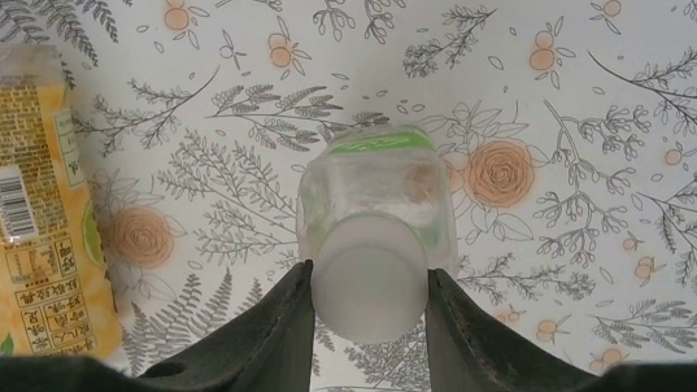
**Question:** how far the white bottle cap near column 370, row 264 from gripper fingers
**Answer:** That's about 13 millimetres.

